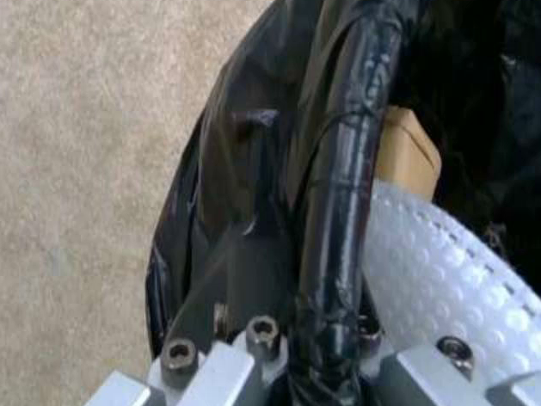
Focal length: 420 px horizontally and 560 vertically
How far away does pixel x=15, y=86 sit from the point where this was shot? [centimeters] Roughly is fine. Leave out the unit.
45
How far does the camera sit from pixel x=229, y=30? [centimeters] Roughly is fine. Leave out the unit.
68
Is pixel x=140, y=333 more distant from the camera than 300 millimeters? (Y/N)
Y
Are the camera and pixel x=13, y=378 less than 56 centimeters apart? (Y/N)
Y
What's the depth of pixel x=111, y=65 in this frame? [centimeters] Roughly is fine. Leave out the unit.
53
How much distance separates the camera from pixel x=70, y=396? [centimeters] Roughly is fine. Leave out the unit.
41
